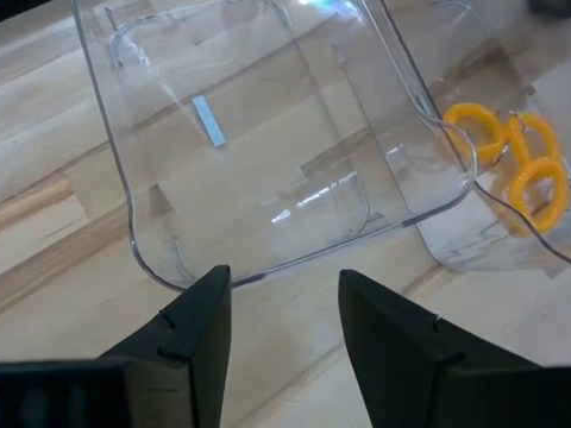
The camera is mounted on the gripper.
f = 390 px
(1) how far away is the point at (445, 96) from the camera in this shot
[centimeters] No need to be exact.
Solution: 33 cm
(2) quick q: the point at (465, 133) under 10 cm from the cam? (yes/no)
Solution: No
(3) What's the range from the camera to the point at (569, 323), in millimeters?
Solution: 295 mm
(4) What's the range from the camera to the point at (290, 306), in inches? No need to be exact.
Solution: 10 in
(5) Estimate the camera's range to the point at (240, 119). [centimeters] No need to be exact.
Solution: 30 cm
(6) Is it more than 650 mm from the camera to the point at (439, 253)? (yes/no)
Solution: No
